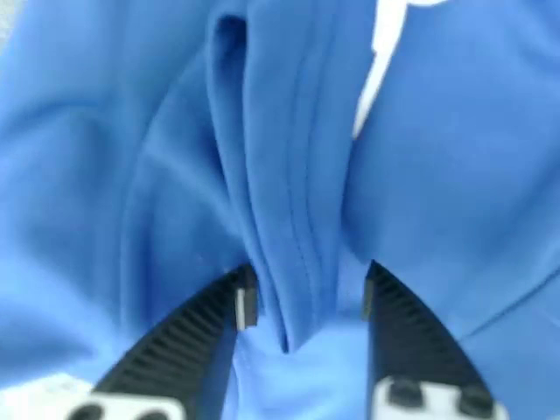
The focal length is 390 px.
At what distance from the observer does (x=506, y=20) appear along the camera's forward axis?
0.322 feet

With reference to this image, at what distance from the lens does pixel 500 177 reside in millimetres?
117

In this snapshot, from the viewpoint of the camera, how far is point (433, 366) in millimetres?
84

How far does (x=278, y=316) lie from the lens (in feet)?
0.419

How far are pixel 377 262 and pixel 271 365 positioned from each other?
2.22 inches

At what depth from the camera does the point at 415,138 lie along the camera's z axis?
0.368 ft

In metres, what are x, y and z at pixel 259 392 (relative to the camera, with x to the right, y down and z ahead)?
(-0.007, 0.068, 0.149)

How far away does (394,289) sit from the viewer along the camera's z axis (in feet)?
0.363

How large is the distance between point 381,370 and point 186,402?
1.58 inches

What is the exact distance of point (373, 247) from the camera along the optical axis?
0.126 meters

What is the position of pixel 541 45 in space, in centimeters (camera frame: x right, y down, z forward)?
(6.6, -4.2, 9.9)

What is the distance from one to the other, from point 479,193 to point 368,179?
3.4 cm

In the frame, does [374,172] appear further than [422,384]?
Yes

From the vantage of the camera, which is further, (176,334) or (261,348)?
(261,348)

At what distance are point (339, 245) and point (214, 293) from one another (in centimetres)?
4.1

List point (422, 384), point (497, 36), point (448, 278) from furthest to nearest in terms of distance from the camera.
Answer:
point (448, 278)
point (497, 36)
point (422, 384)

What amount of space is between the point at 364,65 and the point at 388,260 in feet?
0.198

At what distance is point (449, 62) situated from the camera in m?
0.103

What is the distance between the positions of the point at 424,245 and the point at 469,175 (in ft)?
0.083

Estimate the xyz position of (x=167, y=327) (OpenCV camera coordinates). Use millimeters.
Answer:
(-28, 29, 99)

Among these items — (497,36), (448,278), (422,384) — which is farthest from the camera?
(448,278)

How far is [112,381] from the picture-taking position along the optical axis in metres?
0.082
